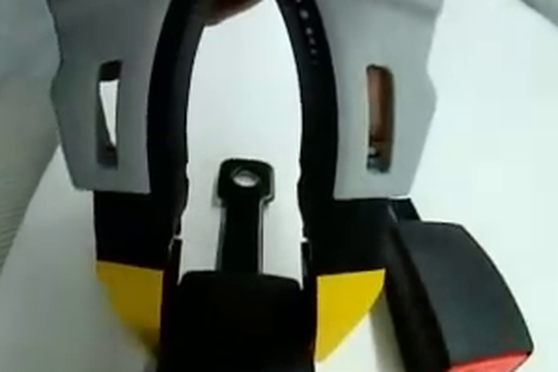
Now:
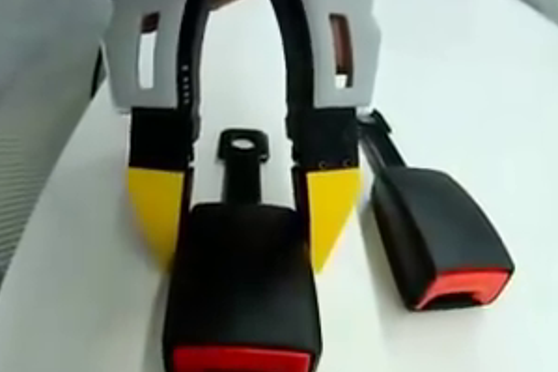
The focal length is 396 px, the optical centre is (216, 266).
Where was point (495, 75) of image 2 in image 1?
[501, 94]
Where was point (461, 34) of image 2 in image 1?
[464, 47]
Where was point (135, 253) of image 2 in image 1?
[118, 327]
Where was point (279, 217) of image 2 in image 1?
[279, 295]
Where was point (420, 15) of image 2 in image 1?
hidden
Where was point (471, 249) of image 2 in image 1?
[489, 333]
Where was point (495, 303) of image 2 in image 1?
out of view
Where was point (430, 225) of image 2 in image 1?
[448, 302]
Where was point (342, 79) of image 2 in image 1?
moved
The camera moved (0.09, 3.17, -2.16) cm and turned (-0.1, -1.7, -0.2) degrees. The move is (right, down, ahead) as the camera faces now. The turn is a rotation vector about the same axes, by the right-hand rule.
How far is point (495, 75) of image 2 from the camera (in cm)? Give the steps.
Same point in image 1: (501, 94)
Lens distortion: too large to triangulate
Estimated depth ≈ 33.3 cm
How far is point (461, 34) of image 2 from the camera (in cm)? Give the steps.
Same point in image 1: (464, 47)
Lens distortion: too large to triangulate
Estimated depth ≈ 41.2 cm
